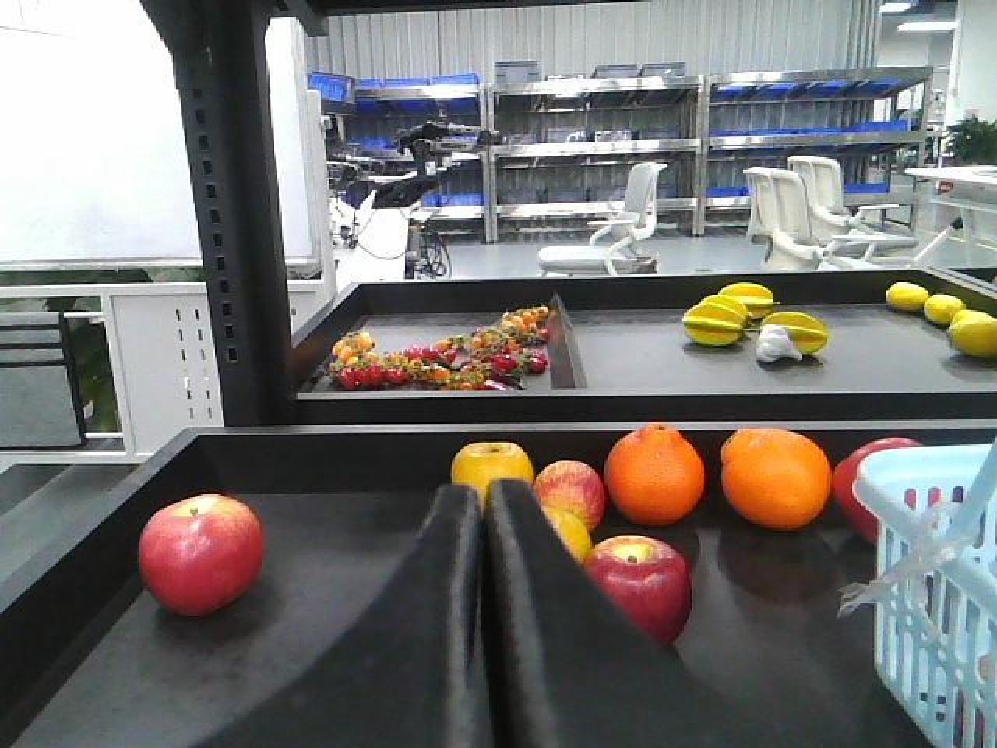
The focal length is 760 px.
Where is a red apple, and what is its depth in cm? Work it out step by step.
Position in the image: (201, 552)
Edges: (200, 494), (200, 614)
Span in pixels = 614 − 494 = 120 px
Real span ≈ 9.3 cm
Depth = focal length × real span ÷ span in pixels = 760 × 9.3 ÷ 120 = 58.9 cm
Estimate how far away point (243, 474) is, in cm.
83.0
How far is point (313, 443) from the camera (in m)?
0.820
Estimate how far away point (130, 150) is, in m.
1.591
